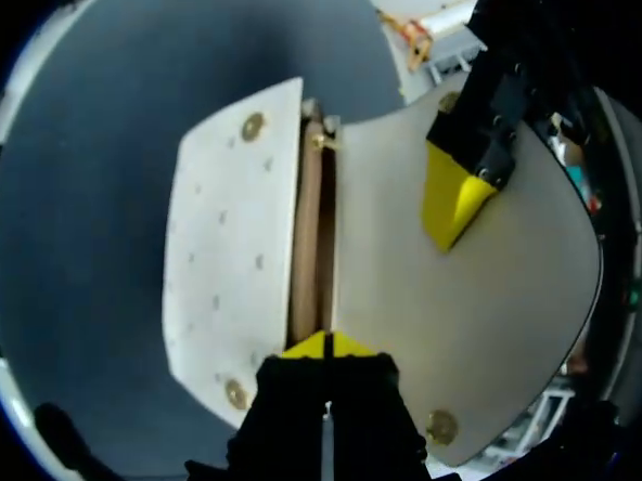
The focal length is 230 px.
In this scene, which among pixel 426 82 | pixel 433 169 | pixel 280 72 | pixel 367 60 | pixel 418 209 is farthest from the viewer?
pixel 426 82

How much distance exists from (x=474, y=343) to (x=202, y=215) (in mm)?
164

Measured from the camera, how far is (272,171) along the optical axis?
0.116 meters

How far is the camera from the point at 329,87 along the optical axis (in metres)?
0.296

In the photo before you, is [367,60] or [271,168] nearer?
[271,168]

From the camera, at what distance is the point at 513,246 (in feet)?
0.207

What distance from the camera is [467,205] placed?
0.074 meters

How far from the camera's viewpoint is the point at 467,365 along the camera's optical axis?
0.072 metres

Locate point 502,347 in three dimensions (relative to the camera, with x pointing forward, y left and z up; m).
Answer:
(0.059, -0.067, -0.040)

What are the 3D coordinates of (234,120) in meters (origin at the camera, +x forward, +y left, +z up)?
(0.136, 0.060, 0.082)

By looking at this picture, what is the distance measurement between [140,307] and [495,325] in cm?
24.2

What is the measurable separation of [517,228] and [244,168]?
13.8cm

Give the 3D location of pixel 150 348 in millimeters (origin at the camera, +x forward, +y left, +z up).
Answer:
(150, 156, -96)

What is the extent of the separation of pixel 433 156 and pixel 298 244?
7.1 cm

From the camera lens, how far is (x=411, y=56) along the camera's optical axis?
6.927ft

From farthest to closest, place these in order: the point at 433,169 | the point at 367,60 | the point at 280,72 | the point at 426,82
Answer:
the point at 426,82 → the point at 367,60 → the point at 280,72 → the point at 433,169

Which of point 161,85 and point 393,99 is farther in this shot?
point 393,99

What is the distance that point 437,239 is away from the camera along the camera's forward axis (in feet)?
0.302

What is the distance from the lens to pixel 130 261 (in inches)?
5.89

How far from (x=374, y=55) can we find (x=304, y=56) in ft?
0.746

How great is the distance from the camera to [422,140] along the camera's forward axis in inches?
4.02

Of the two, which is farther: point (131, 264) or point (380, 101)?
point (380, 101)

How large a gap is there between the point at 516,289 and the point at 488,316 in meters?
0.016
